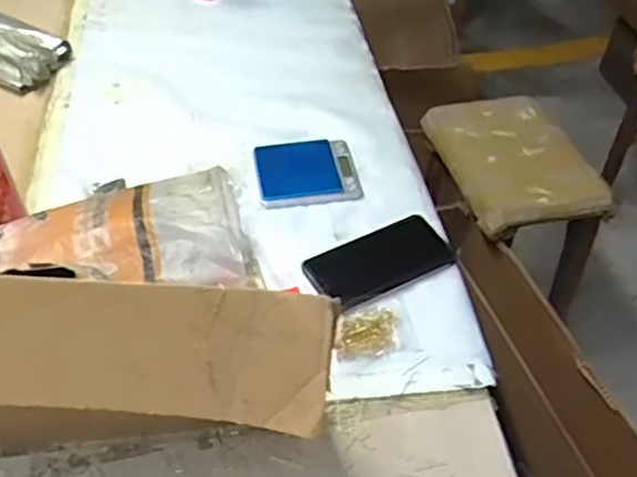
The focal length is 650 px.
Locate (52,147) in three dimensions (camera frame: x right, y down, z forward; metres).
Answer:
(-0.360, -0.123, 0.858)

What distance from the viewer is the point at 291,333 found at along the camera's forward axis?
37.9 centimetres

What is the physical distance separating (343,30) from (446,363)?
2.228 feet

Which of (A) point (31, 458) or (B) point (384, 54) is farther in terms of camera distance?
(B) point (384, 54)

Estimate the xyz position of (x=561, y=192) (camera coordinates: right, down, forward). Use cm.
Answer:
(42.7, -8.1, 116.6)

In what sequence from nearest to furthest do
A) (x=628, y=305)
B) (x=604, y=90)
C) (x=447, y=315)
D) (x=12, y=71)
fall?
(x=447, y=315) < (x=12, y=71) < (x=628, y=305) < (x=604, y=90)

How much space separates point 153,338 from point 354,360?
29.4cm

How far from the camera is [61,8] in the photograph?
1128mm

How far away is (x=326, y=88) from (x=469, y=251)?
18.20 inches

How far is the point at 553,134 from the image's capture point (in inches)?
50.70

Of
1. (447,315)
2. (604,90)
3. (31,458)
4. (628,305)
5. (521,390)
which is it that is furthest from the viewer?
(604,90)

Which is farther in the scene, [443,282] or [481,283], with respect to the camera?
[481,283]

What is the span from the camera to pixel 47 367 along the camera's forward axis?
1.303ft

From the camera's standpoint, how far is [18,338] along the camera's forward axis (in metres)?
0.390

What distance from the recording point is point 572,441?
3.556ft

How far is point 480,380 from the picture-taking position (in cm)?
64.1

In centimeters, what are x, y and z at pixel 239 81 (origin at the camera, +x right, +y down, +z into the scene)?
(-12.2, -24.1, 99.1)

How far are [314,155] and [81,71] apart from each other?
42.0 cm

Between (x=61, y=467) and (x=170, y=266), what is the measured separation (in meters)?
0.203

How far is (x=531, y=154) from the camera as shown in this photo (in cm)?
124.9

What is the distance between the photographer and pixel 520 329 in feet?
3.774

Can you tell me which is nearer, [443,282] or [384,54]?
[443,282]

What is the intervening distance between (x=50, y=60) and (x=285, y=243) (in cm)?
51.5
